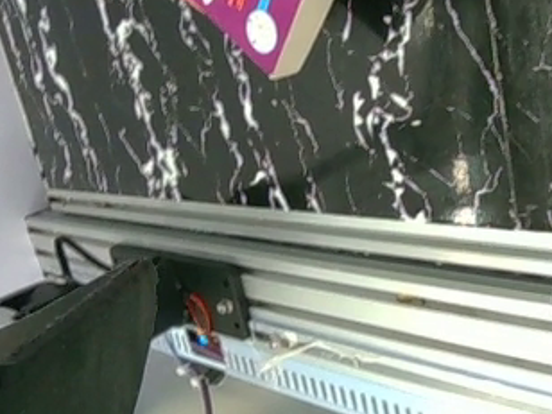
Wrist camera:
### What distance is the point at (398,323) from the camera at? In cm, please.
47.8 cm

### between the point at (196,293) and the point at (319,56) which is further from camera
the point at (196,293)

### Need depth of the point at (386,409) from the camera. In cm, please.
52.0 cm

